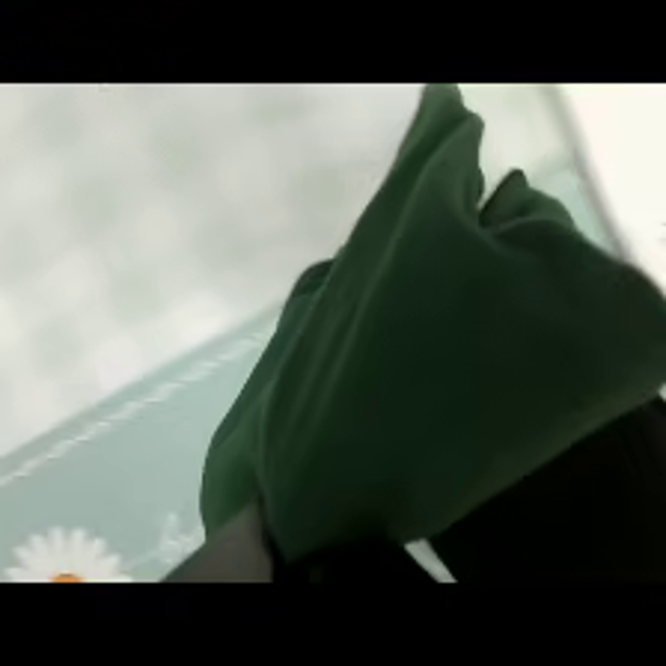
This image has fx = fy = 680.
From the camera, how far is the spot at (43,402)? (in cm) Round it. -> I'd estimate 60 cm.
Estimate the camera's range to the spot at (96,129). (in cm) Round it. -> About 56 cm from the camera.
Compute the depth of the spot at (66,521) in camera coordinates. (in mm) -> It's about 600 mm away.
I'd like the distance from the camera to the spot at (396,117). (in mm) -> It's 509 mm away.
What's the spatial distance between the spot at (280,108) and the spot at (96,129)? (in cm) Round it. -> I'd say 16 cm.
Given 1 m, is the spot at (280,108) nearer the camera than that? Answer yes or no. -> Yes
